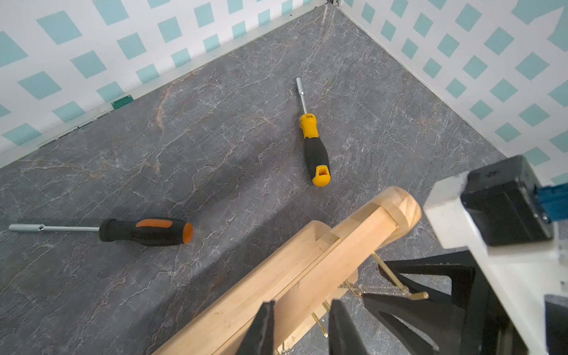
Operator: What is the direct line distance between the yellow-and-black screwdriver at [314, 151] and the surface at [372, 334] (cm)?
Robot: Approx. 23 centimetres.
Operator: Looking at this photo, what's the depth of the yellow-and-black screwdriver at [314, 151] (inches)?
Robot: Approx. 13 inches.
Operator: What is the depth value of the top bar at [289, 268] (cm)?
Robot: Approx. 29 centimetres.
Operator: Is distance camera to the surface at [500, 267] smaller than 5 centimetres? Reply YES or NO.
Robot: NO.
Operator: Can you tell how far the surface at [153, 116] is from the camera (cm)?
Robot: Approx. 37 centimetres.
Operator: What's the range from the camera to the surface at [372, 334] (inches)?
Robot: Approx. 11 inches.
